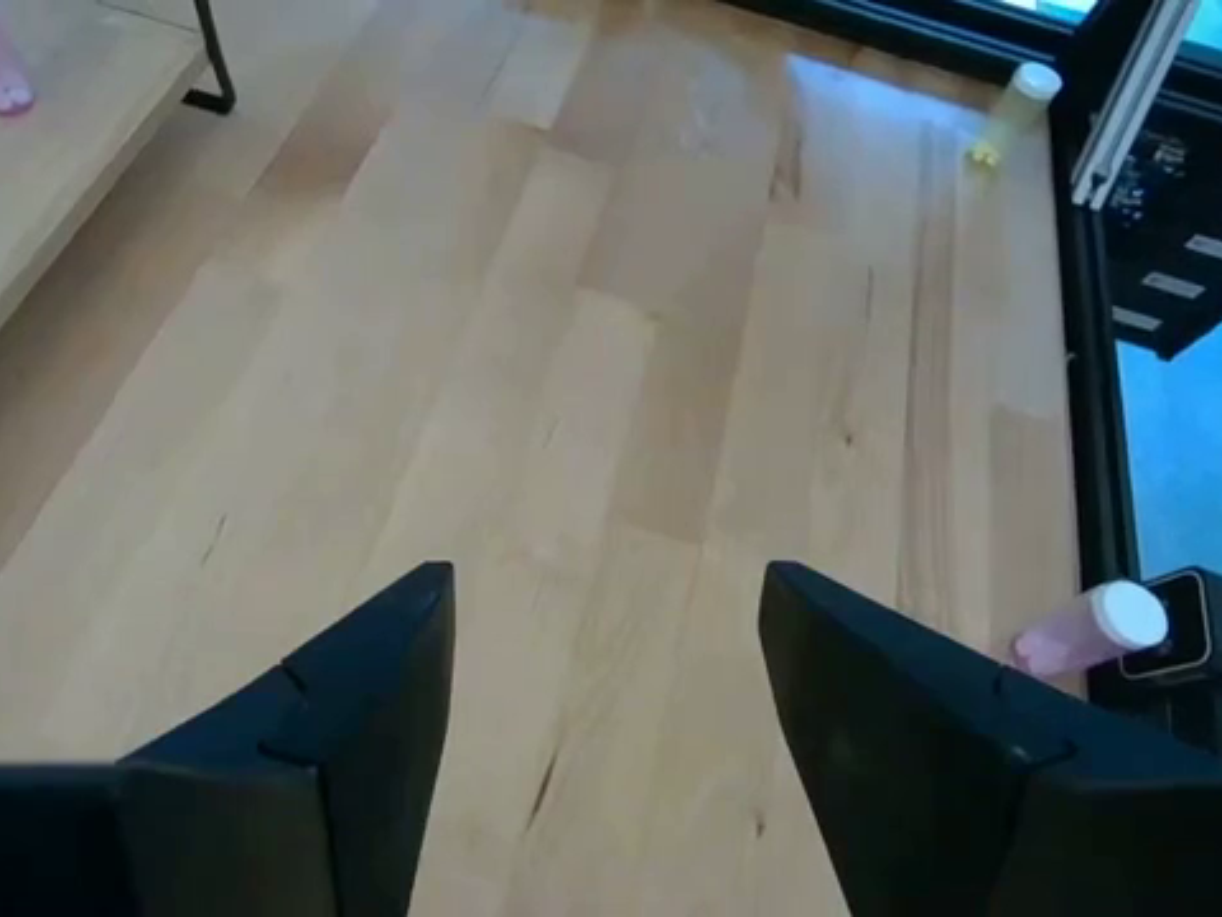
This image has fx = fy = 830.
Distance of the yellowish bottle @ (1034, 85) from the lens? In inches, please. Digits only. 19.6
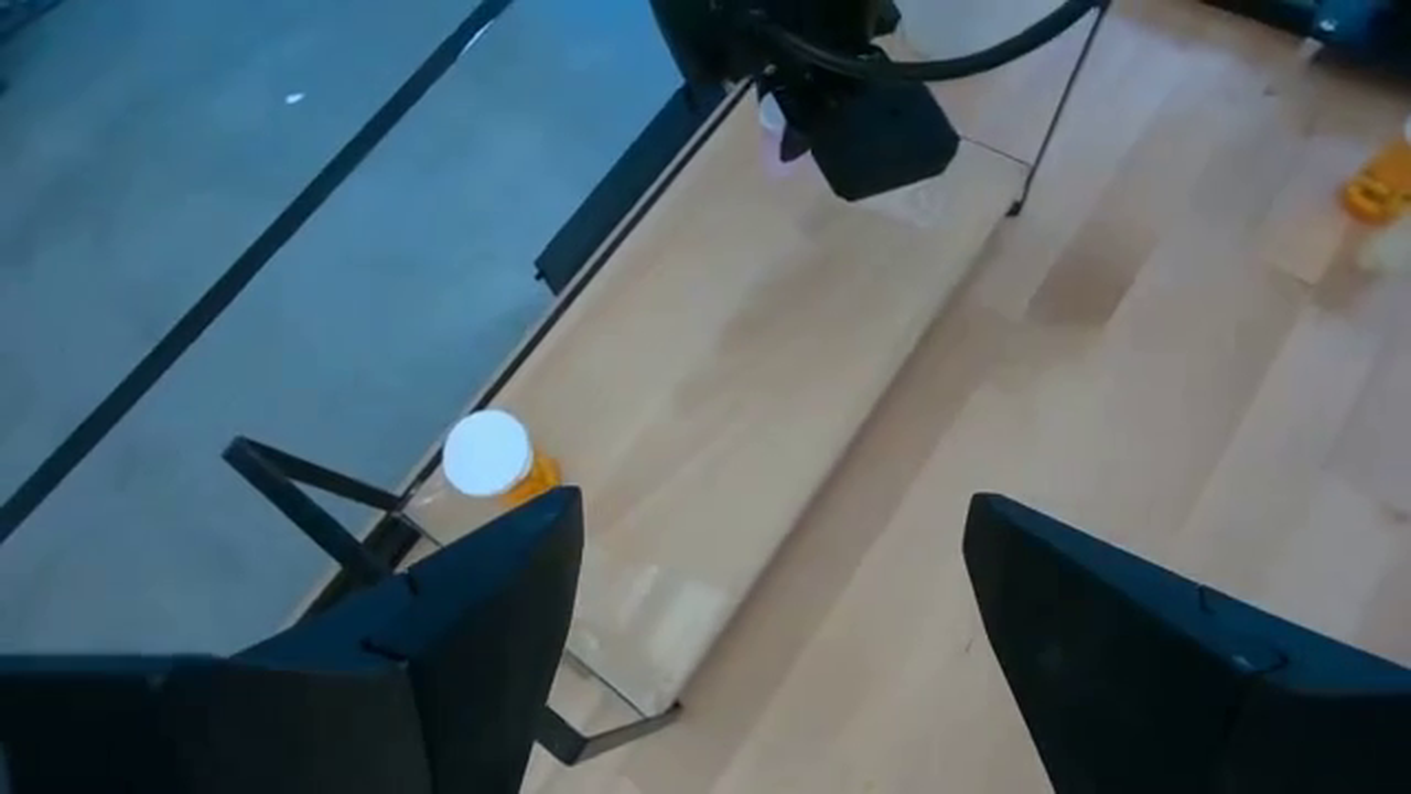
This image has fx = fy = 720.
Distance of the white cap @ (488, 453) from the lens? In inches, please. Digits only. 14.5
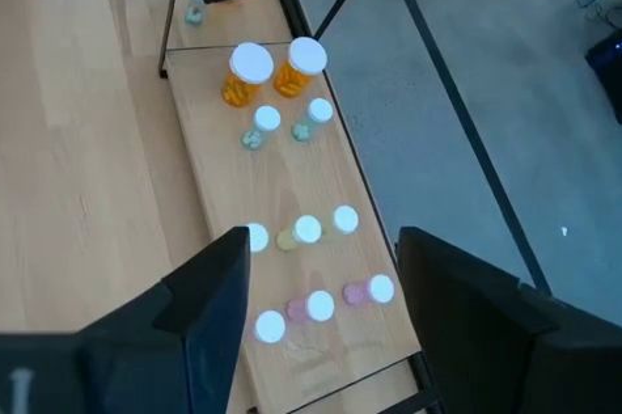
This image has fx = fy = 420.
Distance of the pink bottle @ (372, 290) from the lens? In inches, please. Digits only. 15.9
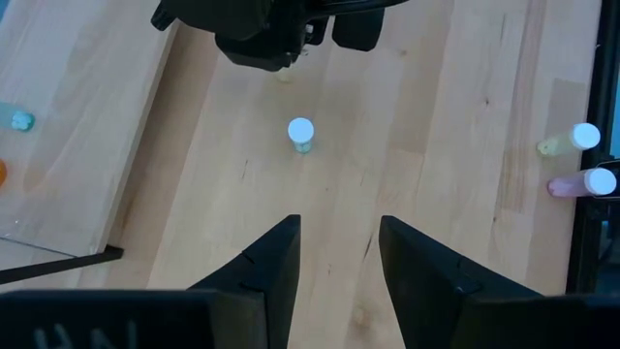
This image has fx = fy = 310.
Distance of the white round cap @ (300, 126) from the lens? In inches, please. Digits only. 12.9
